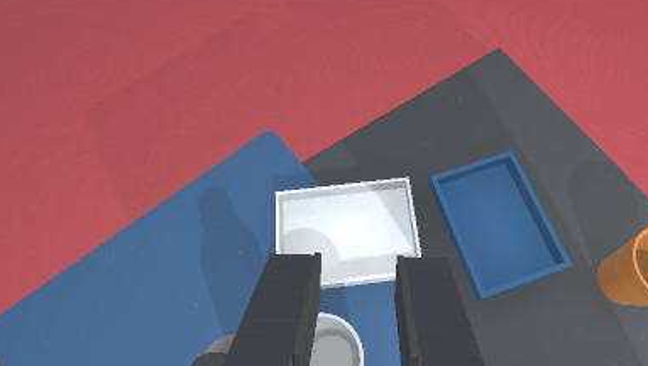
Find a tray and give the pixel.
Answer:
[349,229]

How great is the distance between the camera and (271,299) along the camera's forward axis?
101mm

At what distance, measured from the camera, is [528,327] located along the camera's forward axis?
0.43 m

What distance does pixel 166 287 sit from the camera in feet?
1.61

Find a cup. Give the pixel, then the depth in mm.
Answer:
(332, 365), 438 mm

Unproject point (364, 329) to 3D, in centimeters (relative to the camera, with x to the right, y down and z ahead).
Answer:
(4.4, 14.8, 44.9)

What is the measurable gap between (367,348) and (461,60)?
1.29 m

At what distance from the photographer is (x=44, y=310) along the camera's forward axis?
498 millimetres

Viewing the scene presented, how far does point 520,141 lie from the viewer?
1.638 feet

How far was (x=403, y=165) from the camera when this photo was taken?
507 millimetres

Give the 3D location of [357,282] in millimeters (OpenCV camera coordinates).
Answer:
(37, 101, 449)

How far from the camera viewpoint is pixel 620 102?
1.34 meters

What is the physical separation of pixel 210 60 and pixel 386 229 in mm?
1319

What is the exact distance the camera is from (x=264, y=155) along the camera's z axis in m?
0.53
